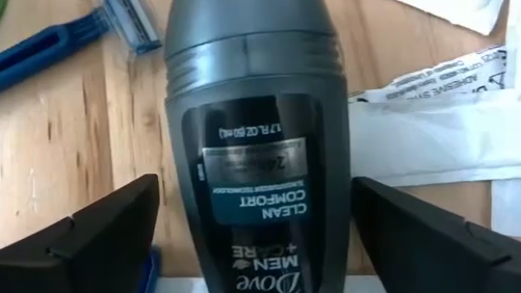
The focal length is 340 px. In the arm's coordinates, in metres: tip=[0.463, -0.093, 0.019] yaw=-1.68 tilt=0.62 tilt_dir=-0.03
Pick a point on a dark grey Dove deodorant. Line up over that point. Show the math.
Dark grey Dove deodorant: at (256, 145)
Going straight down, the gripper lands at: (258, 196)
Error right in the image ≈ -0.001 m
Error up in the image ≈ 0.008 m
Image right, in the arm's axes = (cos(yaw), sin(yaw)) = (cos(-1.68), sin(-1.68)) = (-0.109, -0.994)
Image up, in the arm's axes = (-sin(yaw), cos(yaw)) = (0.994, -0.109)
Move = error right × image right + error up × image up = -0.001 × (-0.109, -0.994) + 0.008 × (0.994, -0.109) = (0.008, 0.000) m
Target = tip + move = (0.463, -0.093) + (0.008, 0.000) = (0.471, -0.093) m
Length of the move = √(0.008² + 0.000²) = 0.008 m
Lined up before the move (within 0.02 m)? 0.008 < 0.02, so yes
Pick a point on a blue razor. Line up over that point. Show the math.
Blue razor: at (6, 68)
Going straight down, the gripper lands at: (258, 196)
Error right in the image ≈ -0.085 m
Error up in the image ≈ 0.044 m
Image right, in the arm's axes = (cos(yaw), sin(yaw)) = (cos(-1.68), sin(-1.68)) = (-0.109, -0.994)
Image up, in the arm's axes = (-sin(yaw), cos(yaw)) = (0.994, -0.109)
Move = error right × image right + error up × image up = -0.085 × (-0.109, -0.994) + 0.044 × (0.994, -0.109) = (0.053, 0.080) m
Target = tip + move = (0.463, -0.093) + (0.053, 0.080) = (0.516, -0.013) m
Length of the move = √(0.053² + 0.080²) = 0.096 m
Lined up before the move (within 0.02 m)? 0.096 ≥ 0.02, so no
